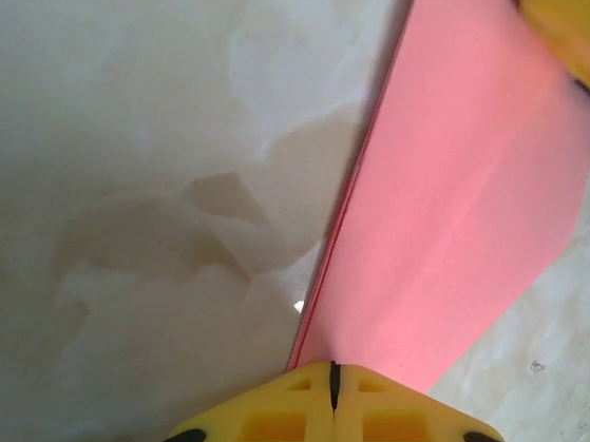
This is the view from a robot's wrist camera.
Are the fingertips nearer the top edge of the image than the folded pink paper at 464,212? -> No.
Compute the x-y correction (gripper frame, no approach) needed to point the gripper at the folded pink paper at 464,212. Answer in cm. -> The alignment correction needed for the folded pink paper at 464,212 in the gripper's frame is 3.5 cm right and 2.9 cm up.
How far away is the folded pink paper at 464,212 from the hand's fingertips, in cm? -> The fingertips are 5.6 cm from the folded pink paper at 464,212.
